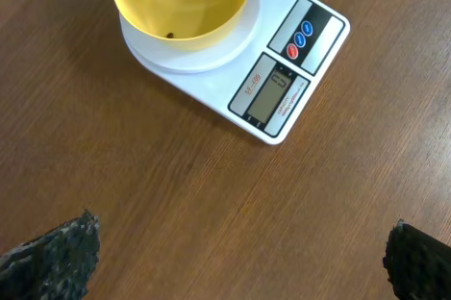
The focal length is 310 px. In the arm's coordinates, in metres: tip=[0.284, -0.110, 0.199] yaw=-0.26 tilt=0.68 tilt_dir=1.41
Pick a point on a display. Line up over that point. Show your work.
Display: pixel (276, 87)
Where the gripper would land: (262, 210)
Gap right in the image ≈ 0.013 m
Gap up in the image ≈ 0.117 m
Image right, in the arm's axes = (cos(yaw), sin(yaw)) = (cos(-0.26), sin(-0.26)) = (0.966, -0.257)
Image up, in the arm's axes = (-sin(yaw), cos(yaw)) = (0.257, 0.966)
Move = gap right × image right + gap up × image up = 0.013 × (0.966, -0.257) + 0.117 × (0.257, 0.966) = (0.043, 0.110) m
Target = tip + move = (0.284, -0.110) + (0.043, 0.110) = (0.327, 0.000) m
Length of the move = √(0.043² + 0.110²) = 0.118 m
Lined up before the move (within 0.02 m)? 0.118 ≥ 0.02, so no
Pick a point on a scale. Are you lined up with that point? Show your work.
Scale: pixel (252, 77)
Where the gripper would land: (262, 210)
Gap right in the image ≈ -0.010 m
Gap up in the image ≈ 0.126 m
Image right, in the arm's axes = (cos(yaw), sin(yaw)) = (cos(-0.26), sin(-0.26)) = (0.966, -0.257)
Image up, in the arm's axes = (-sin(yaw), cos(yaw)) = (0.257, 0.966)
Move = gap right × image right + gap up × image up = -0.010 × (0.966, -0.257) + 0.126 × (0.257, 0.966) = (0.023, 0.124) m
Target = tip + move = (0.284, -0.110) + (0.023, 0.124) = (0.307, 0.014) m
Length of the move = √(0.023² + 0.124²) = 0.126 m
Lined up (within 0.02 m)? 0.126 ≥ 0.02, so no
